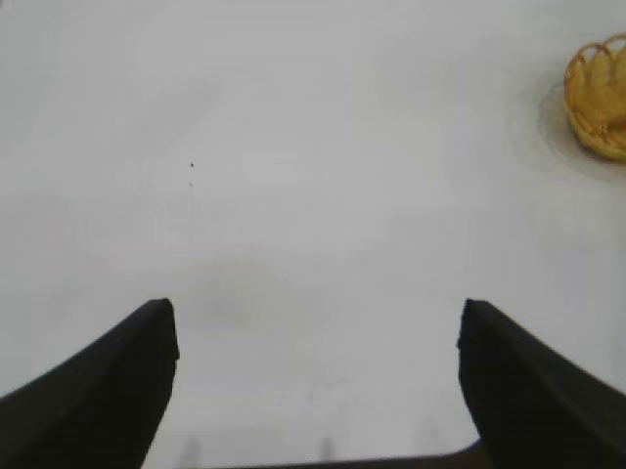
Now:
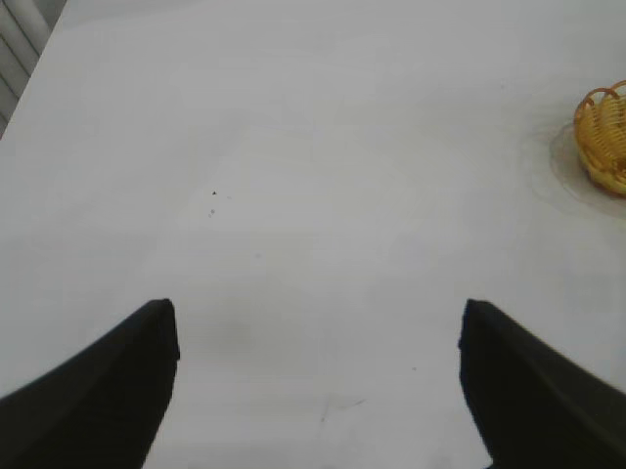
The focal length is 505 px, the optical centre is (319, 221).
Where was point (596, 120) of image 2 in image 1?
[586, 79]
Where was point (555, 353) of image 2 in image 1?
on the gripper
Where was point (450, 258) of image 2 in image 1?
[436, 226]
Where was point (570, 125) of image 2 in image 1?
[560, 84]
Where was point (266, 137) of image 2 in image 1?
[244, 101]
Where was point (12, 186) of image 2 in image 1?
out of view
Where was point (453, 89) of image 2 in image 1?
[439, 46]
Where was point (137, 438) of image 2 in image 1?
on the gripper
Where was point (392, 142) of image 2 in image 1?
[376, 104]
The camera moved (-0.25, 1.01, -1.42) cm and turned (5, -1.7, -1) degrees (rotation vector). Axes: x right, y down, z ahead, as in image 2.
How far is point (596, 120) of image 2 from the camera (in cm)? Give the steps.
Same point in image 1: (586, 79)
Lens distortion: small
With the camera's turn undone = (586, 79) rotated by (-5, 1.7, 1) degrees = (602, 128)
Shift in y = 128 - 120 = 8 px, too small to triangulate
Estimated depth: about 43.0 cm
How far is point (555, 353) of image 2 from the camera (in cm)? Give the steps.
Same point in image 1: it moves with the camera, so can't triangulate
Estimated depth: about 9.3 cm
